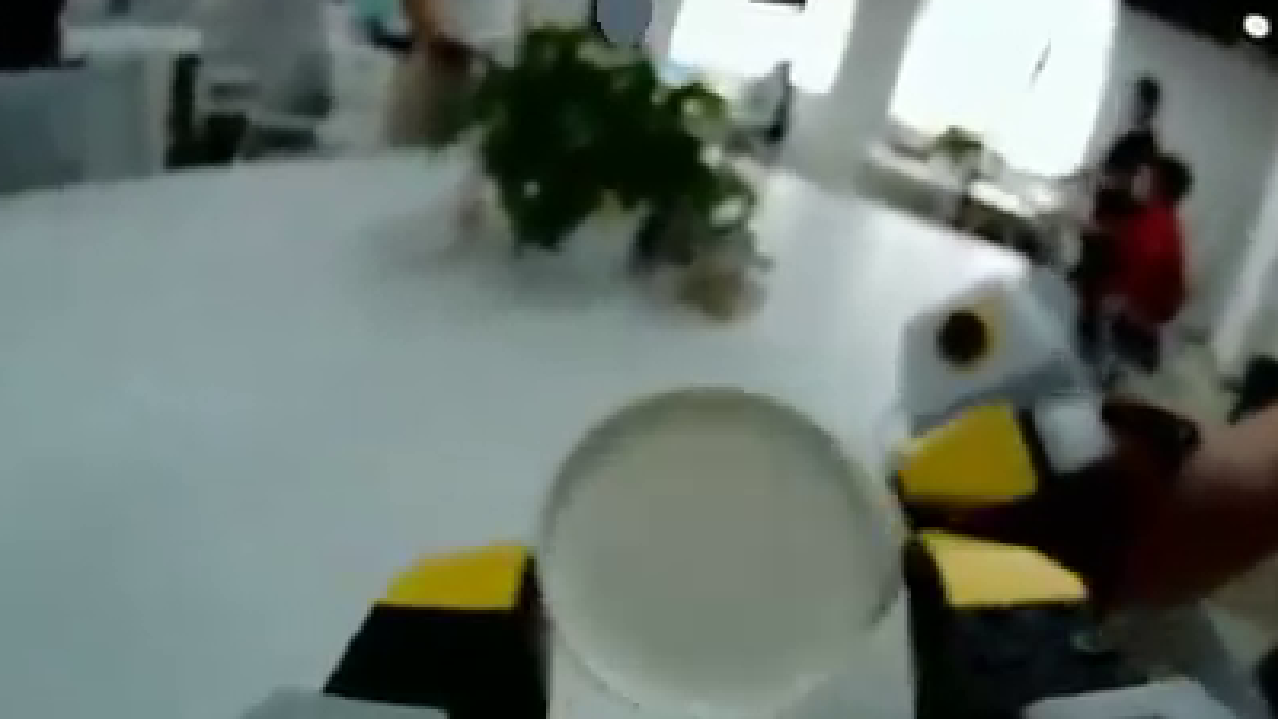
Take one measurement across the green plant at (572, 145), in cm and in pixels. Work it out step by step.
Physical size ~ 30.6 cm
Opposite edges: (487, 173), (721, 98)
Size in pixels = sqrt((721 - 487)**2 + (173 - 98)**2) = 246 px
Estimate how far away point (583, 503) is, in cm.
11.0
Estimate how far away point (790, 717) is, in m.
0.332
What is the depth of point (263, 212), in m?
0.819
